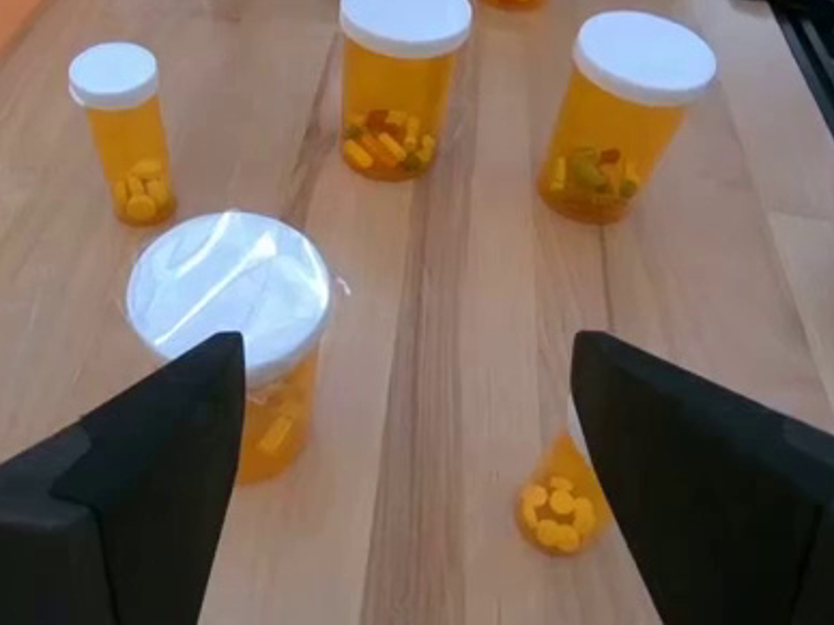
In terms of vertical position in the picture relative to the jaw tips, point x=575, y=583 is further down.
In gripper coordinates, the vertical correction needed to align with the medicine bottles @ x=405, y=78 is 2.8 cm up.
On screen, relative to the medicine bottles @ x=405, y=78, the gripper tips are lower.
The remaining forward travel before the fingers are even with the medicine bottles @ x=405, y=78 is 14.4 cm.
